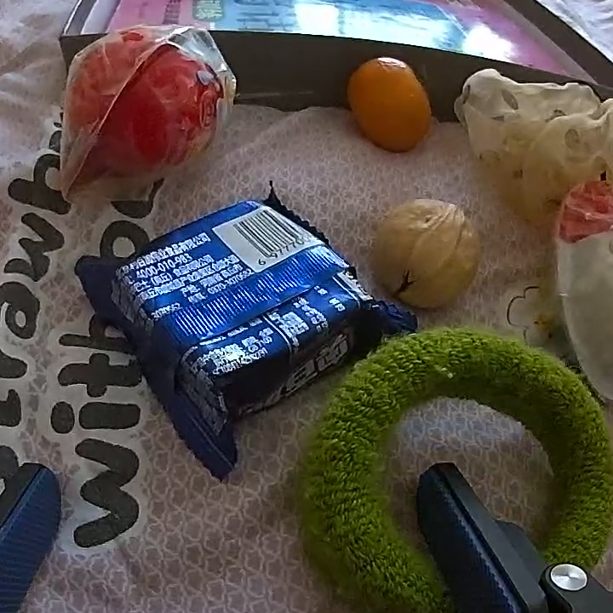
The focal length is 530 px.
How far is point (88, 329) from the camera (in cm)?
14.0
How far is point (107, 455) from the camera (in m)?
0.120
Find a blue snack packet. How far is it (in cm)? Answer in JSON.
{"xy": [235, 307], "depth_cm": 12.4}
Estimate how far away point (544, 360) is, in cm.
11.0
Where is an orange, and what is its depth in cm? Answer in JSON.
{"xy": [386, 100], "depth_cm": 18.2}
